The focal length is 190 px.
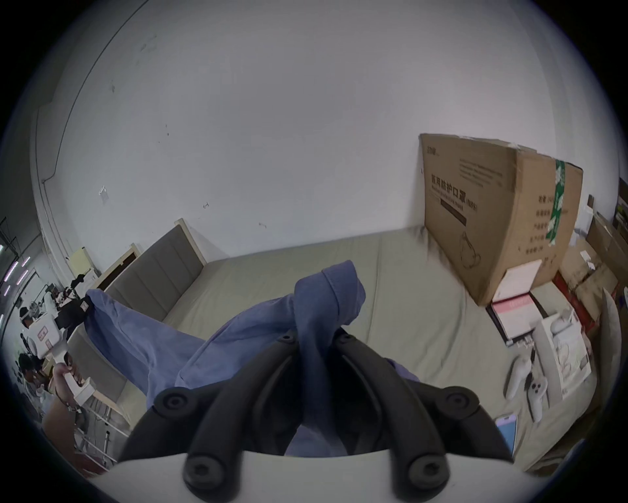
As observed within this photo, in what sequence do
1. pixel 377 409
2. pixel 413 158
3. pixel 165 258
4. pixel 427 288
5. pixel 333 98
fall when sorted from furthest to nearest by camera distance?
1. pixel 165 258
2. pixel 413 158
3. pixel 333 98
4. pixel 427 288
5. pixel 377 409

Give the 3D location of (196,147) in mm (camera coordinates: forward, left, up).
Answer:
(820, 677, 597)

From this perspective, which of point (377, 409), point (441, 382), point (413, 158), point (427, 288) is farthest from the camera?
point (413, 158)

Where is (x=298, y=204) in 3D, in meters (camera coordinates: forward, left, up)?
(0.973, 0.084, 0.255)

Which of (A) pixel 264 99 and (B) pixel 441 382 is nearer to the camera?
(B) pixel 441 382

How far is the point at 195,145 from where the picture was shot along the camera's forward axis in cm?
81.2

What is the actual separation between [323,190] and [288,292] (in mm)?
534

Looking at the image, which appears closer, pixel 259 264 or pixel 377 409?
pixel 377 409

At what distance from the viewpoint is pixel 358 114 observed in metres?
0.691

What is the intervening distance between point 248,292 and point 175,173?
0.901 metres

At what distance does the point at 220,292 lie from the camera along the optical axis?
89.0 cm

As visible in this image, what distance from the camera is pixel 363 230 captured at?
1.015m

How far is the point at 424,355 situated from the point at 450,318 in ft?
0.520

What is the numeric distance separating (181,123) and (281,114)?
24.79 inches

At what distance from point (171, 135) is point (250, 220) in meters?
0.775

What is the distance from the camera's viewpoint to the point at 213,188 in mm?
956

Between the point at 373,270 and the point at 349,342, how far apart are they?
69.5 centimetres

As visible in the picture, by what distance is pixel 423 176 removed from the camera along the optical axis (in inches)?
31.80

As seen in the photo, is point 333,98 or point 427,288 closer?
point 427,288

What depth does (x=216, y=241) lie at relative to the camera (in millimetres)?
1161

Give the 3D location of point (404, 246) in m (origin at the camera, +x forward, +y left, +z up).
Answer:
(0.829, -0.437, 0.026)

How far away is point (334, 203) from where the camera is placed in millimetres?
951

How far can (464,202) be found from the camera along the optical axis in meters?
0.497
